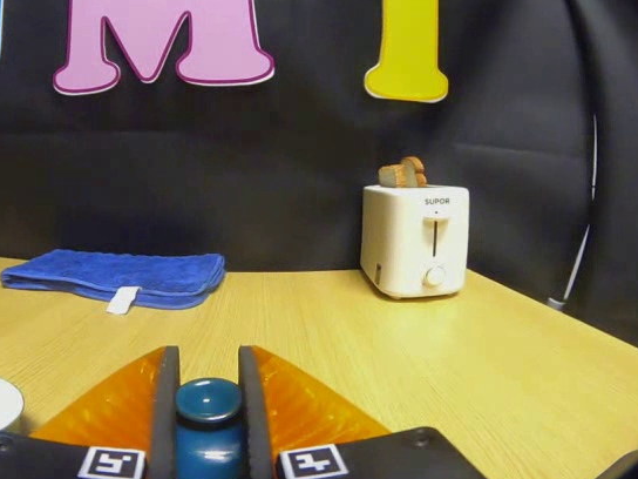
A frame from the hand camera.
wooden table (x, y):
(450, 364)
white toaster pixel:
(416, 238)
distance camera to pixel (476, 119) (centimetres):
63.5
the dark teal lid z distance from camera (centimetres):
10.0
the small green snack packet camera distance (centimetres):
No small green snack packet in this image.
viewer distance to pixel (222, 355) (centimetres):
36.4
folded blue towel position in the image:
(117, 276)
